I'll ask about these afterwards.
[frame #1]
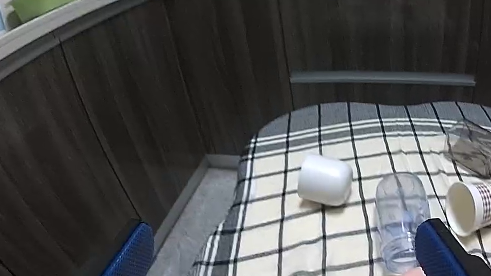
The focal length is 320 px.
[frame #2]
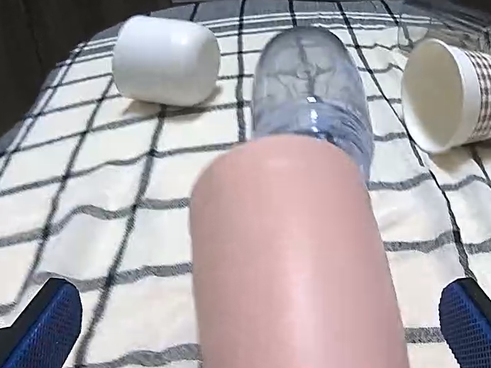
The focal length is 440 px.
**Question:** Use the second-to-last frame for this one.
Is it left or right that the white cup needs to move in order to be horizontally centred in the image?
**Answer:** Left

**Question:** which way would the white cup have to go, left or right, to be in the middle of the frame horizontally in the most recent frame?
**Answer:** Right

